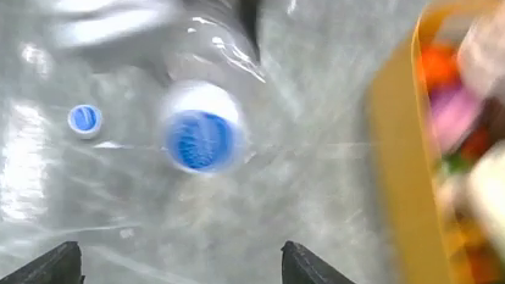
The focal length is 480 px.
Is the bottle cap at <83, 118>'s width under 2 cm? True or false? False.
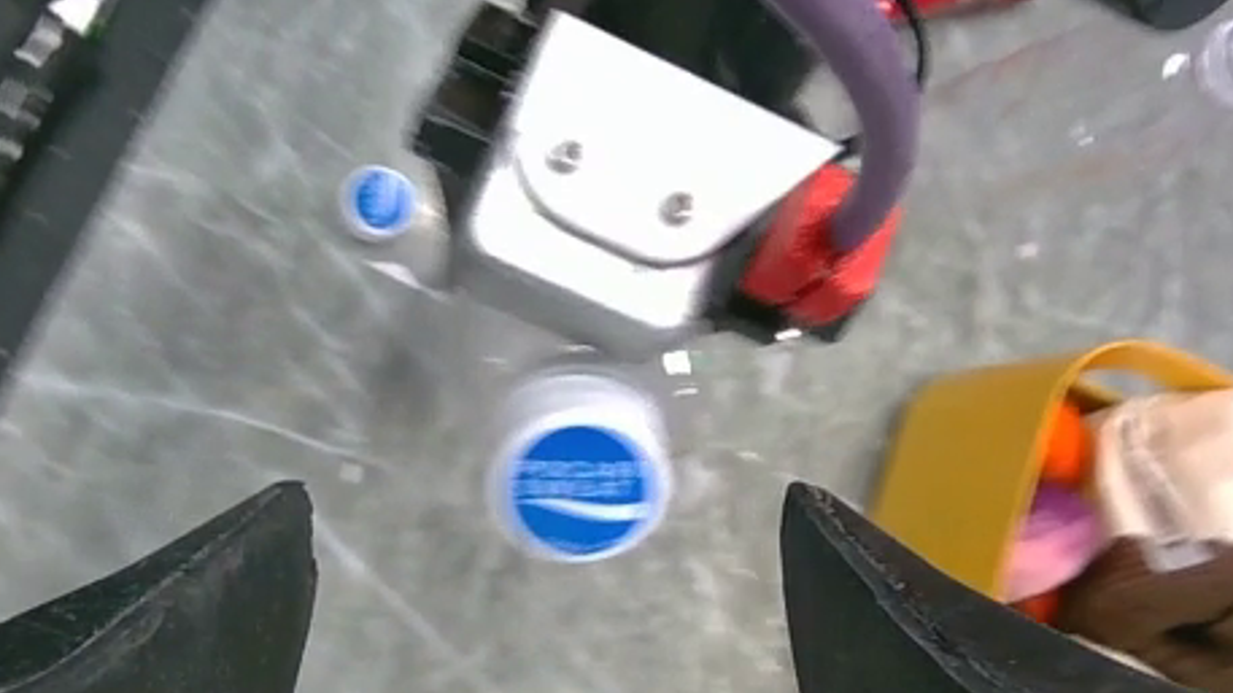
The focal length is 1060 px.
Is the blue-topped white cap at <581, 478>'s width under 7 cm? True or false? True.
